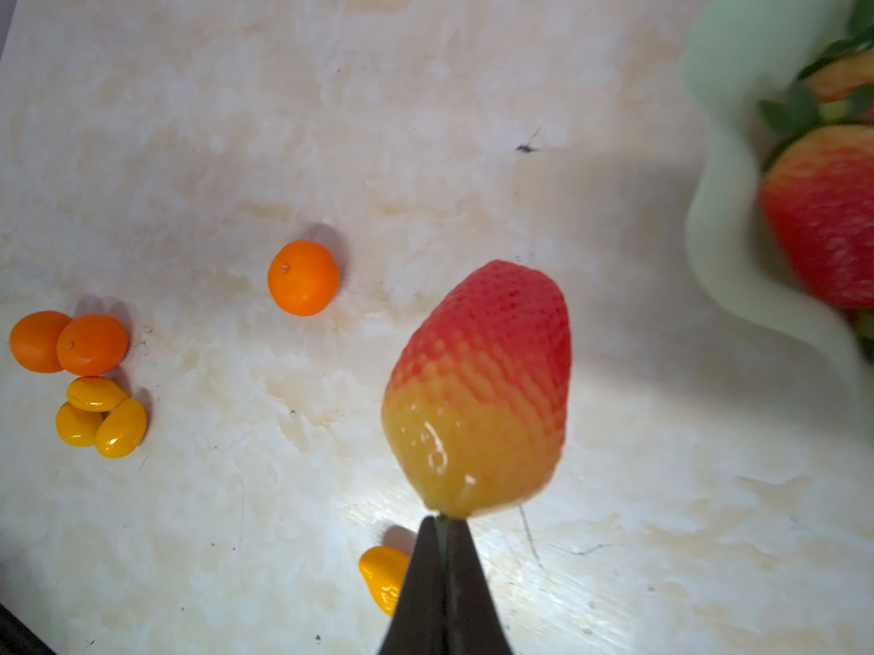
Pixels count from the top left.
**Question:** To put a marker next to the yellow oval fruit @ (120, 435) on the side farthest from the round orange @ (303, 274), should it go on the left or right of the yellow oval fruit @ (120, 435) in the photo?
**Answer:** Left.

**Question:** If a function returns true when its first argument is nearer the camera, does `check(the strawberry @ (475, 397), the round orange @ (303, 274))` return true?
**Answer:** Yes.

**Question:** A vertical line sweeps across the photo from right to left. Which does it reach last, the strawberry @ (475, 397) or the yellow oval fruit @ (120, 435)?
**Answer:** The yellow oval fruit.

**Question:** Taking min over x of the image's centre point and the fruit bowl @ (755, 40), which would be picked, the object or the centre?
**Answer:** The centre.

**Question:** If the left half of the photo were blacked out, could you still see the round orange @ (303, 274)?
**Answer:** No.

